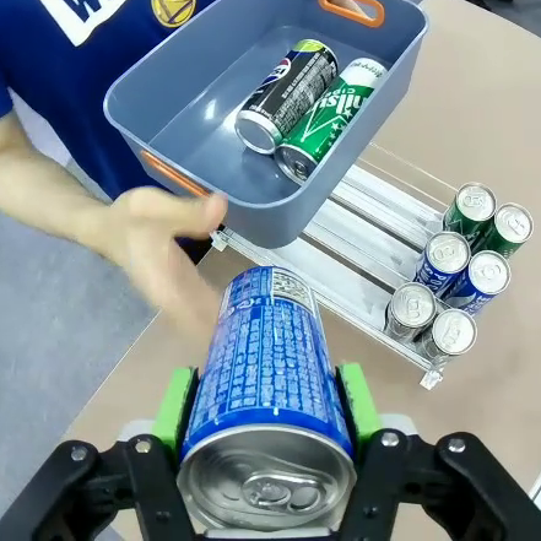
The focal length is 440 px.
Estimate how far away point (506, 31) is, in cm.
75.0
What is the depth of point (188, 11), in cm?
47.3
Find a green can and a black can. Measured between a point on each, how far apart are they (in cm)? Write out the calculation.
Green can: at (335, 99), depth ≈ 39.0 cm
Black can: at (286, 74), depth ≈ 40.0 cm
Difference in the image plane ≈ 5.3 cm
Depth difference = 40.0 - 39.0 = 1.0 cm
Straight-line distance = √(difference in the image plane² + depth difference²) = √(5.3² + 1.0²) = 5.4 cm
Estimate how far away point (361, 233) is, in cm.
64.1
